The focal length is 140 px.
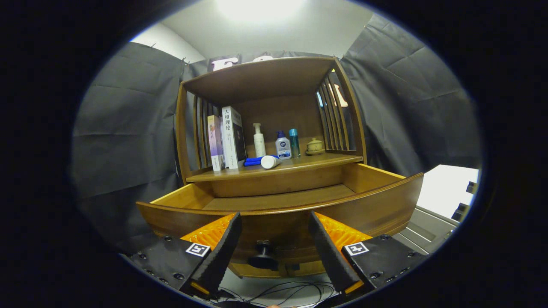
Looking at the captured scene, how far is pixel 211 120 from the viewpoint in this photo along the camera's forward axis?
1.580 ft

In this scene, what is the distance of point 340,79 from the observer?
0.341m

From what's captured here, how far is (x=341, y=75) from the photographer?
1.069ft

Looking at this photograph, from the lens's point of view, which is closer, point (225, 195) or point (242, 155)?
point (225, 195)

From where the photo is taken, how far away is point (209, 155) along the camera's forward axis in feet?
1.744

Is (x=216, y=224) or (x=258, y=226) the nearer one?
(x=216, y=224)

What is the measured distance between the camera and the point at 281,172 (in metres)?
0.356

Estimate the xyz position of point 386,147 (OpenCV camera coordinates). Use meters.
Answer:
(0.795, -0.100, 0.798)

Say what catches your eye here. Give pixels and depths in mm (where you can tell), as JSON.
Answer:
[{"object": "white tube", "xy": [269, 161], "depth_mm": 373}, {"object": "slim teal bottle", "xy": [293, 142], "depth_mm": 598}, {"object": "white pump bottle", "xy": [259, 141], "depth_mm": 591}, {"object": "small lidded ceramic cup", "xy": [315, 146], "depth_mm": 594}, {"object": "dark round knob", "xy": [263, 255]}, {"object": "wooden drawer", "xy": [283, 214], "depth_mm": 144}]

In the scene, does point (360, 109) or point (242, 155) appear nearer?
point (242, 155)

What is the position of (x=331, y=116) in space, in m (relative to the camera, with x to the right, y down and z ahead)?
(0.223, -0.207, 0.526)

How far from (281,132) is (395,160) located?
83.6 centimetres

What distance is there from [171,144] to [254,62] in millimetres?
853

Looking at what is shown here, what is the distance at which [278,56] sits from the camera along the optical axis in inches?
41.33

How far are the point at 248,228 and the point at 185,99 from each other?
1.661 feet

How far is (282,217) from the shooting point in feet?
0.473

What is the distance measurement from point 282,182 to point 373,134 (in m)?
0.910

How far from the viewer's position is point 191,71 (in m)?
0.909
